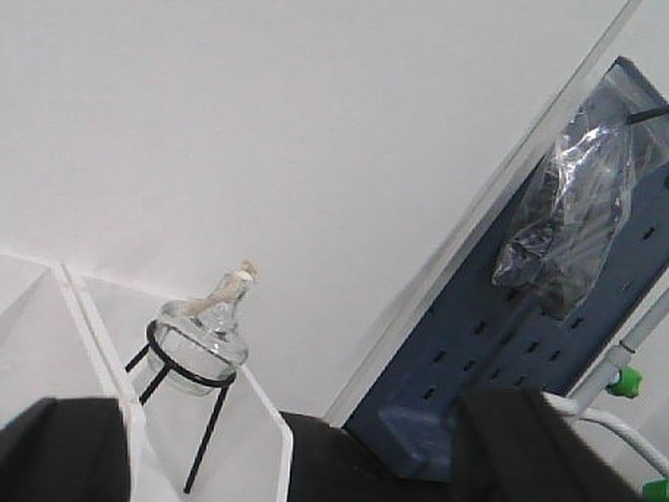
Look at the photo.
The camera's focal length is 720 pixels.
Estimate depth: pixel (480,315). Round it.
94 cm
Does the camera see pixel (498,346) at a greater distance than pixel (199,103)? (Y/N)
Y
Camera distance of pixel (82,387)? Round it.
49 cm
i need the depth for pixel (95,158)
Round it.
57 cm
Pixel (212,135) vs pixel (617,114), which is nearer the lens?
pixel (212,135)
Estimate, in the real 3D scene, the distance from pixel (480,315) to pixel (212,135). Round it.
47 cm
